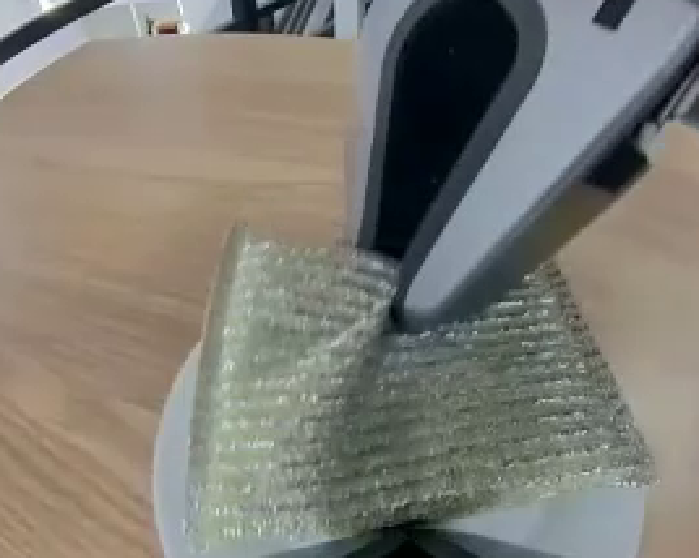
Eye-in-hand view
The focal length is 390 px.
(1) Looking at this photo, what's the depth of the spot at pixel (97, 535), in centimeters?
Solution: 10.6 cm.
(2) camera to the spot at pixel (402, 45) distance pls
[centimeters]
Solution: 10.6 cm.
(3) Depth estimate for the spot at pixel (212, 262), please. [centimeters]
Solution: 18.1 cm.
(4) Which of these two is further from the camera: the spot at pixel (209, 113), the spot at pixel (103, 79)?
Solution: The spot at pixel (103, 79).
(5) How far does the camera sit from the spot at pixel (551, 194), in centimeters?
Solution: 8.3 cm.
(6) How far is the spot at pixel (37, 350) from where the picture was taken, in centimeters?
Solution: 15.3 cm.
